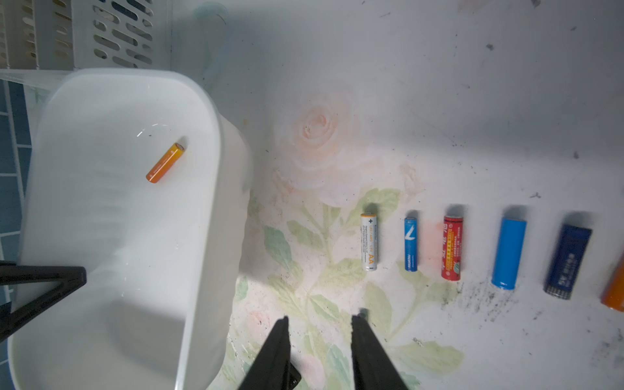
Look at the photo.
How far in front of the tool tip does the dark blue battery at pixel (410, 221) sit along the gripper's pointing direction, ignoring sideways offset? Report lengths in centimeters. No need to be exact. 10 cm
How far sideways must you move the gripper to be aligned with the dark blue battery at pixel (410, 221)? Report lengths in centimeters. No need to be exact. 8 cm right
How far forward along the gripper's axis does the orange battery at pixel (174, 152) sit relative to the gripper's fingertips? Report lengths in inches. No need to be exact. 7 in
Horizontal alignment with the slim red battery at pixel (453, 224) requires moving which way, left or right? Right
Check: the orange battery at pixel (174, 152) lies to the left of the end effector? Yes
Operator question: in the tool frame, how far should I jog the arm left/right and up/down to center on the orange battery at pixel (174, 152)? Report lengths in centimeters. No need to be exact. 15 cm left / 3 cm up
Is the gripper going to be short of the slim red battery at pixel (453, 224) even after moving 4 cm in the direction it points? Yes
